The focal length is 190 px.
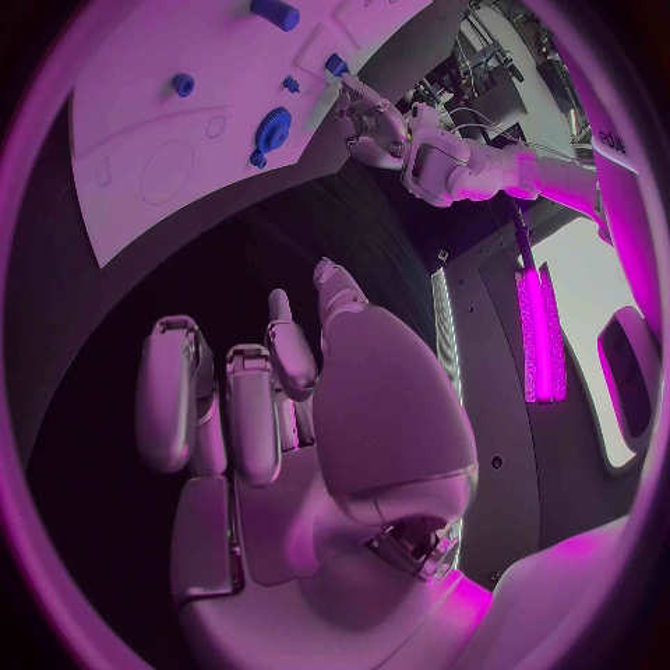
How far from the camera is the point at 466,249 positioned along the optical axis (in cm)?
265.6

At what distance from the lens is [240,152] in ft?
0.640

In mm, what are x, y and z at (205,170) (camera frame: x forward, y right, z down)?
(169, -153, -162)

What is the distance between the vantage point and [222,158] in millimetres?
177

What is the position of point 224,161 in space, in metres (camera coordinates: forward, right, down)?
(0.182, -0.138, -0.181)

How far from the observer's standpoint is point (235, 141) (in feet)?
0.559

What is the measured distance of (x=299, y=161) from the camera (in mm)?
366

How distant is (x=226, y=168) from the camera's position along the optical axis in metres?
0.198

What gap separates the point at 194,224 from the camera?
0.232 meters

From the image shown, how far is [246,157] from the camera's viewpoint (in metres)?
0.212

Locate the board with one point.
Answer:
[138, 126]
